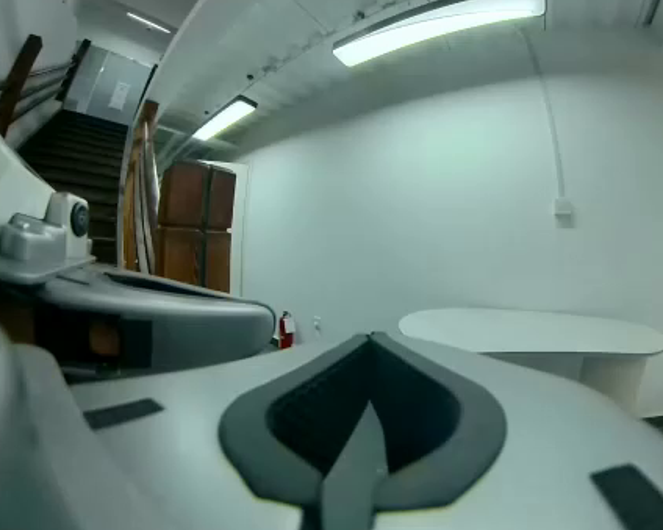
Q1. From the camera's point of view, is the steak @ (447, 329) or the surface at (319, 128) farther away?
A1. steak not found

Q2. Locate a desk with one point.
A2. (533, 333)

